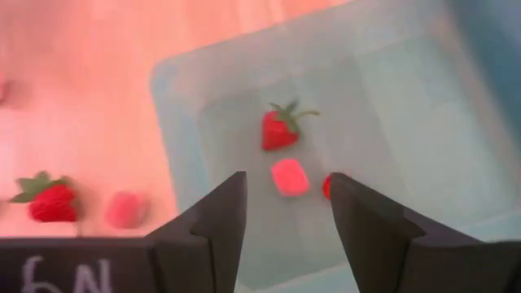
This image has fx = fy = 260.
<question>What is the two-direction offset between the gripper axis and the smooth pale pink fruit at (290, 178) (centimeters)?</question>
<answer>It's 1.2 cm to the right and 3.9 cm down.</answer>
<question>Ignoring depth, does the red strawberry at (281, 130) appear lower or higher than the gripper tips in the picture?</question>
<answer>In the picture, the red strawberry at (281, 130) appears higher than the gripper tips.</answer>
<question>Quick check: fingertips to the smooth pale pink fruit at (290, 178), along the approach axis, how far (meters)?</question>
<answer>Looks like 0.085 m.</answer>
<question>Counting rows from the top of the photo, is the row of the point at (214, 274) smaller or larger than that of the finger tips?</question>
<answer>The row number is larger for the point at (214, 274).</answer>
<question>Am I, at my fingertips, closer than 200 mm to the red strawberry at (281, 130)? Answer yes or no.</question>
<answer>yes</answer>
